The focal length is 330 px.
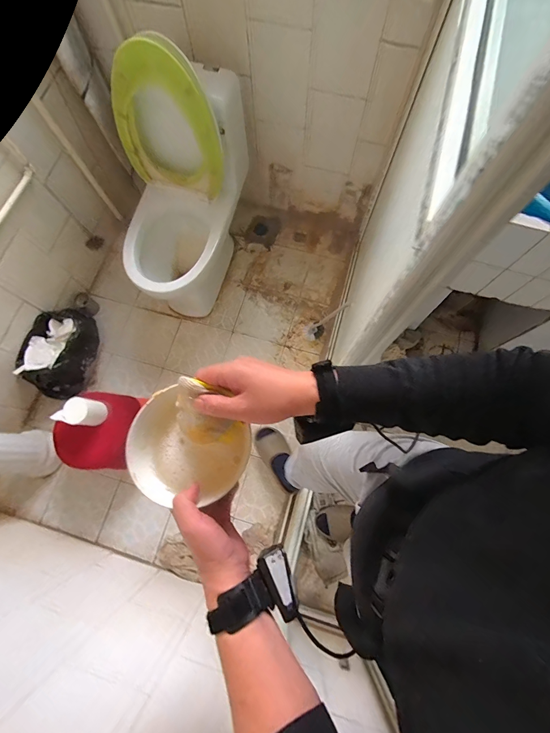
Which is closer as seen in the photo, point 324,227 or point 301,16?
point 301,16

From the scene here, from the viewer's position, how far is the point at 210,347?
5.058 feet

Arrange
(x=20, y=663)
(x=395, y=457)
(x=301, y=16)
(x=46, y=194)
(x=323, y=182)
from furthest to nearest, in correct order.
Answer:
(x=323, y=182), (x=46, y=194), (x=301, y=16), (x=20, y=663), (x=395, y=457)

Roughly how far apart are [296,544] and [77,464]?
874 mm

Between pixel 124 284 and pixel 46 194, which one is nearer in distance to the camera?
pixel 46 194

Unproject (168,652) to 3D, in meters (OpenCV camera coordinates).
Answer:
(-0.262, 0.705, 0.805)

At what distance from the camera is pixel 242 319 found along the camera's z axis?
1.58 metres

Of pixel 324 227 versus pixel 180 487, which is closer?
pixel 180 487

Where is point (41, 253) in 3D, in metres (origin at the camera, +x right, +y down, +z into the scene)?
(-0.946, -0.460, 1.328)

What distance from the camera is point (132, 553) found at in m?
1.30

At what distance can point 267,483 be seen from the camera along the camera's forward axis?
136.0 centimetres

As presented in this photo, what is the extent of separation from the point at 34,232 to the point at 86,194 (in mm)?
313

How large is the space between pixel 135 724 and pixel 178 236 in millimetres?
1380

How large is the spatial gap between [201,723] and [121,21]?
1.96 metres

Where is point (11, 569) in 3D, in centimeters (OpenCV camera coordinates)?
(-80.8, 62.3, 100.3)

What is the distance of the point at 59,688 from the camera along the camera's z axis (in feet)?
2.07

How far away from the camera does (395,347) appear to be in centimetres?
140.6

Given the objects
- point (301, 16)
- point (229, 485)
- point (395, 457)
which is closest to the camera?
point (229, 485)

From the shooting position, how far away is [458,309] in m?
1.52

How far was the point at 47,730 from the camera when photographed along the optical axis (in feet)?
1.81

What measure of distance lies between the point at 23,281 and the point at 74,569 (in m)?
1.08

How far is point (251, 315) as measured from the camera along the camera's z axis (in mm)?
1588

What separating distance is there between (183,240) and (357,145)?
804 millimetres
